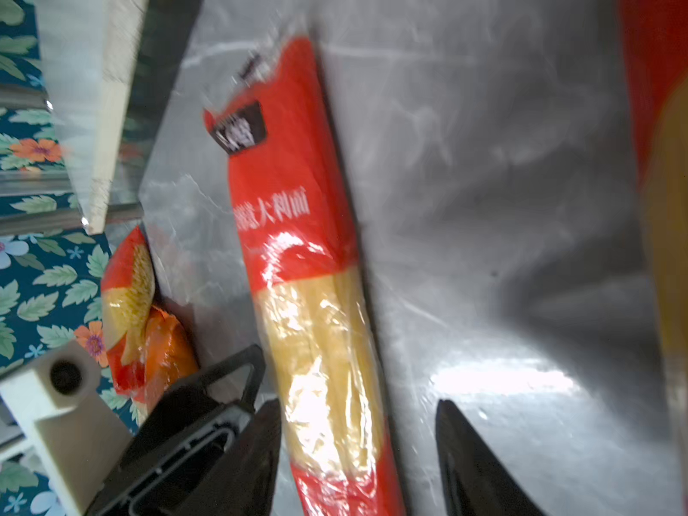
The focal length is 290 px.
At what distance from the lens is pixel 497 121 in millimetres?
96

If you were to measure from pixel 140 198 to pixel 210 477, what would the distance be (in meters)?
0.473

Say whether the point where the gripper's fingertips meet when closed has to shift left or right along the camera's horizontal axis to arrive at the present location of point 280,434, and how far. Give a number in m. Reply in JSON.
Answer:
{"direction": "left", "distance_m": 0.023}

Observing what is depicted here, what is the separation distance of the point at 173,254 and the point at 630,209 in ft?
1.398

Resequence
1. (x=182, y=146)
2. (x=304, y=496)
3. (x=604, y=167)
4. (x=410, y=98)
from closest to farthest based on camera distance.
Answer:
(x=604, y=167) → (x=410, y=98) → (x=304, y=496) → (x=182, y=146)

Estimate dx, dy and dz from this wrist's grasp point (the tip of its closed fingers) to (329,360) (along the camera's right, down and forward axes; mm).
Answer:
(-10, 3, 59)

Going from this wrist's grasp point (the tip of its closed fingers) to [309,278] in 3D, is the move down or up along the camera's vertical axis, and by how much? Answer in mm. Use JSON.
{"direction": "up", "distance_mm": 38}

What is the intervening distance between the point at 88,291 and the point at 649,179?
0.965 metres

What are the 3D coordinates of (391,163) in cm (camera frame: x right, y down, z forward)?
(2.2, -4.1, 13.0)

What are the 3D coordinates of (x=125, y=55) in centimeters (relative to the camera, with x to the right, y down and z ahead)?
(-13.3, -11.6, 17.8)

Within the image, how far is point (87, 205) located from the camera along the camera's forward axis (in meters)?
0.347

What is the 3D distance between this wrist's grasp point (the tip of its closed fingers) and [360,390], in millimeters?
60

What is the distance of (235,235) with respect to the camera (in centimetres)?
24.9

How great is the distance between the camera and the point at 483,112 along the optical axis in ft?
0.323

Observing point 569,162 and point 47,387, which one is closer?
point 569,162

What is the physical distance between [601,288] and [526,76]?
2.62 inches

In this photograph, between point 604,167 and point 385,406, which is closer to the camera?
point 604,167

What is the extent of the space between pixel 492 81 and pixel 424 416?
0.144 m

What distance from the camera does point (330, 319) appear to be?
0.149 metres

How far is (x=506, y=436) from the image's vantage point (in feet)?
0.391

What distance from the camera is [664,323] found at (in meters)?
0.078

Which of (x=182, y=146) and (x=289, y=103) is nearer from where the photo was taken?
(x=289, y=103)

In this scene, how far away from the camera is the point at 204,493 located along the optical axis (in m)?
0.065

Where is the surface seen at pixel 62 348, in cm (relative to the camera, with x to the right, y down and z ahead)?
(-17.0, 5.1, 18.5)

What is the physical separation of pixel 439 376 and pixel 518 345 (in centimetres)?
4.2

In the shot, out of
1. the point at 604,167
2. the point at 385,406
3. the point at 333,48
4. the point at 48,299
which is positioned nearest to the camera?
the point at 604,167

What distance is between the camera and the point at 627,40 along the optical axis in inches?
2.80
